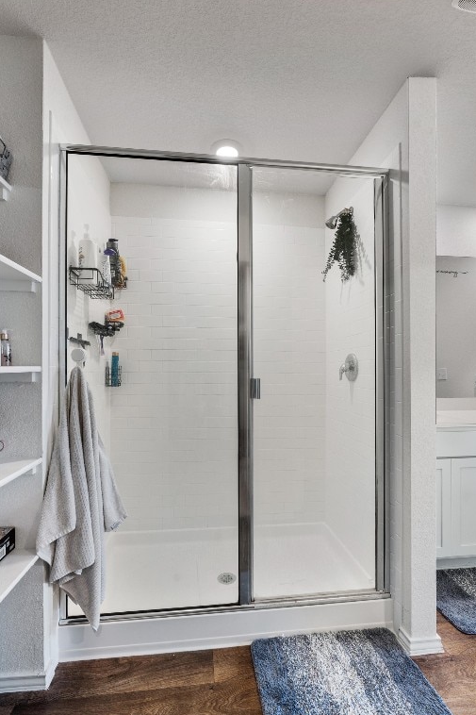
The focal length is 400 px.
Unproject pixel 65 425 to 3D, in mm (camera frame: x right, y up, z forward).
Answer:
(-705, -279, 1649)

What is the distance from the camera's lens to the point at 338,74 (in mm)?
1786

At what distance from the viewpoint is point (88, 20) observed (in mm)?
1518

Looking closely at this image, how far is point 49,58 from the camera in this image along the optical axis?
166 cm

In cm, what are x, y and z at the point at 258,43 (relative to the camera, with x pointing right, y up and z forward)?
(8, 127, 163)

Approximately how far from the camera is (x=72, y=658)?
5.64ft

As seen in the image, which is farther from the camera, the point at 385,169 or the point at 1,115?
the point at 385,169

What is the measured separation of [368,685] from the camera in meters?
1.56

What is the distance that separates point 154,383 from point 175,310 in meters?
0.38

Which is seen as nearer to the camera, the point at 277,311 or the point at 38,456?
the point at 38,456

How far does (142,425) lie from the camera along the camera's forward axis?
2.06 metres

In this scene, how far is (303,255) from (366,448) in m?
1.02

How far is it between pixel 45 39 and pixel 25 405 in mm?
1447

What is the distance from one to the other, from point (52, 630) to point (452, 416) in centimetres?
277

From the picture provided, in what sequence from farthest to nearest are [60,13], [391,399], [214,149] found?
[214,149] > [391,399] > [60,13]

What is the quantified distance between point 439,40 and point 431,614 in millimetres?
2405

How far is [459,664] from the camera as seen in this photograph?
169 cm

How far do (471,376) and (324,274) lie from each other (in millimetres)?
1757

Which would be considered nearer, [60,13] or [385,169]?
[60,13]

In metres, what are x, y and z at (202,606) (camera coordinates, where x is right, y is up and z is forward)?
(-0.16, -1.14, 1.85)

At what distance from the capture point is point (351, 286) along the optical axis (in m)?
2.05

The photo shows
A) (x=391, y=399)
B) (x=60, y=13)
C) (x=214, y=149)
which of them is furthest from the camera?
(x=214, y=149)

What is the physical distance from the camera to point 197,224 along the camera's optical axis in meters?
2.00
